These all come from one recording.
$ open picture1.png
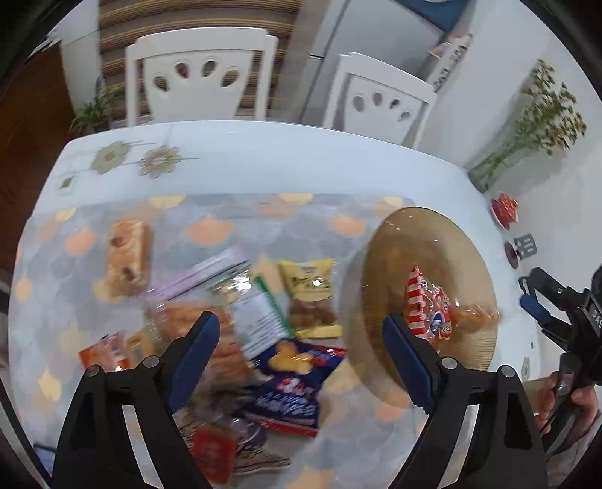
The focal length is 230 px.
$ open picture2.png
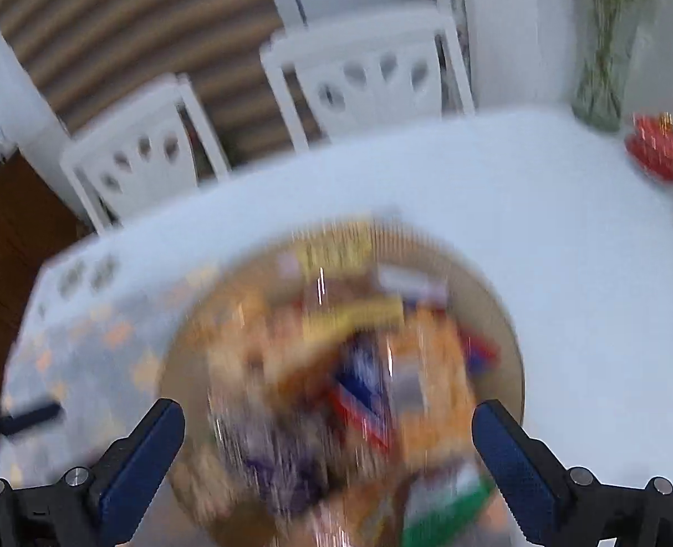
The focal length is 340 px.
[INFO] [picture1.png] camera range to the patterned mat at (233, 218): 285 millimeters.
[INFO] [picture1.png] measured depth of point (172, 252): 241 millimeters.
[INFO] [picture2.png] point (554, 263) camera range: 304 millimeters.
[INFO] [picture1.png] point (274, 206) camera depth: 314 millimeters.
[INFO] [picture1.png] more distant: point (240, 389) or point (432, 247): Point (432, 247).
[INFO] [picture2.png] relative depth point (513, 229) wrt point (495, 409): 246 millimeters.
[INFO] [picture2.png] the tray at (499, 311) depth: 208 millimeters.
